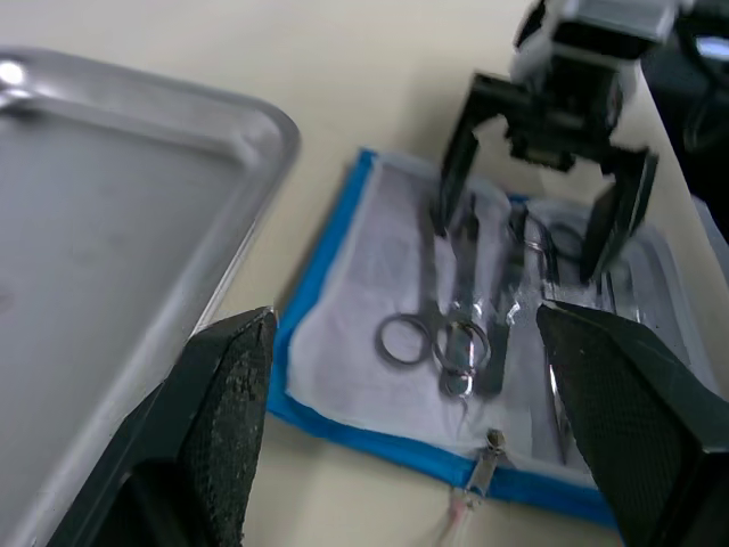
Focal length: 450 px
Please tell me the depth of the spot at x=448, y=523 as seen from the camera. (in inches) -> 6 in
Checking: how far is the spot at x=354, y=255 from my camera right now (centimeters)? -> 22 cm
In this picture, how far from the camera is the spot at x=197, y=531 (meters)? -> 0.06 m
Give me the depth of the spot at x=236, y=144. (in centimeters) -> 27 cm
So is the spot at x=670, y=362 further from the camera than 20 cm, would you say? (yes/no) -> No
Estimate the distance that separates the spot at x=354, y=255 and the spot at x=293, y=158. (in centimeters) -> 7 cm
